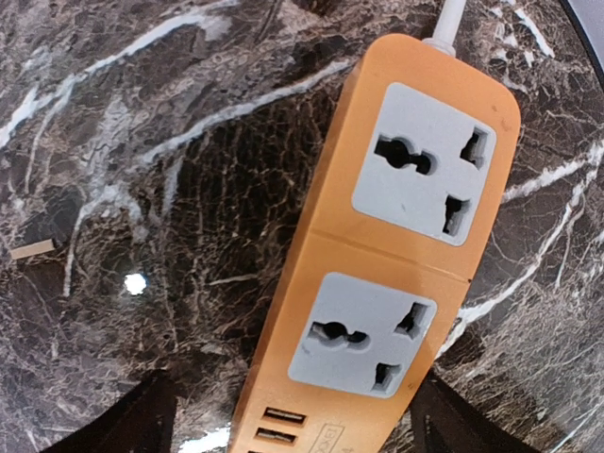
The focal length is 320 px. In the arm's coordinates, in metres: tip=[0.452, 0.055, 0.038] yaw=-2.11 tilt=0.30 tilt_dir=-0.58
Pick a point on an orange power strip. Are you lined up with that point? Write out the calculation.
Orange power strip: pixel (284, 415)
Spot straight below the gripper: (294, 391)
Gap right in the image: about -0.003 m
Gap up in the image: about -0.007 m
Image right, in the arm's axes = (cos(yaw), sin(yaw)) = (cos(-2.11), sin(-2.11)) = (-0.513, -0.858)
Image up, in the arm's axes = (-sin(yaw), cos(yaw)) = (0.858, -0.513)
Move = gap right * image right + gap up * image up = -0.003 * (-0.513, -0.858) + (-0.007) * (0.858, -0.513) = (-0.004, 0.006) m
New position = tip + move = (0.452, 0.055) + (-0.004, 0.006) = (0.448, 0.061) m
Length of the move = sqrt((-0.004)^2 + 0.006^2) = 0.007 m
Lined up (within 0.02 m)? 0.007 < 0.02, so yes
